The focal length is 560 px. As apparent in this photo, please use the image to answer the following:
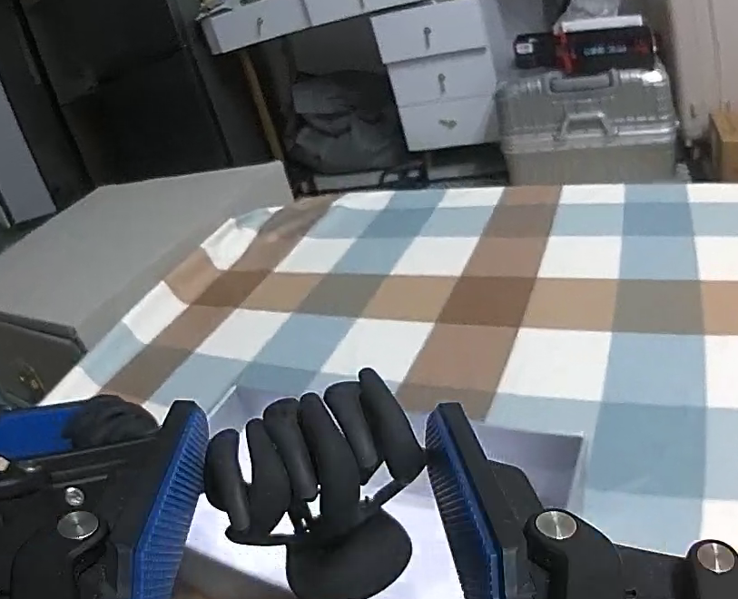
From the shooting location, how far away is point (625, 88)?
3.931 ft

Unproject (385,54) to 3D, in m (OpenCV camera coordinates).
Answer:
(0.060, -0.749, 1.607)

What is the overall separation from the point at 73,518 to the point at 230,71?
2139 millimetres

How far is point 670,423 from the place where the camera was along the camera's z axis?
26.8cm

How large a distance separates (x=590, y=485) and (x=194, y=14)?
2.050 metres

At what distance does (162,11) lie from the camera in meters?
1.708

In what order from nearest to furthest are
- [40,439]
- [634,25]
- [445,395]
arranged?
[40,439], [445,395], [634,25]

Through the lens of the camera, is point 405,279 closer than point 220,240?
Yes

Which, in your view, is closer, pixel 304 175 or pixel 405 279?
pixel 405 279

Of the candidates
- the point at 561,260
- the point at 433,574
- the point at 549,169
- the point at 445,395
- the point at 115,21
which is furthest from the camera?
the point at 115,21

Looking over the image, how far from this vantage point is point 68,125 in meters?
2.257

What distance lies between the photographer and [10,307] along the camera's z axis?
20.95 inches

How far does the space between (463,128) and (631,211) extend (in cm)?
131.2

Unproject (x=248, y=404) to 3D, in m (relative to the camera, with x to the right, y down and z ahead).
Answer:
(-0.064, 0.057, 0.293)

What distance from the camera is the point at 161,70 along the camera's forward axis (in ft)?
6.127

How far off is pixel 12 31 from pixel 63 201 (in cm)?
94.9

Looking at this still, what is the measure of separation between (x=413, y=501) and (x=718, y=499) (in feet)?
0.511

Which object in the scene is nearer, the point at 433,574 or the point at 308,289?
the point at 433,574

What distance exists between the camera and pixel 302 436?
106 mm

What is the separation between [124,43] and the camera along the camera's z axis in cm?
184.7

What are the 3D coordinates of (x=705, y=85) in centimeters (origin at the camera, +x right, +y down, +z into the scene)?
(94.9, -57.0, 126.9)

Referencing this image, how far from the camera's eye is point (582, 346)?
1.121ft
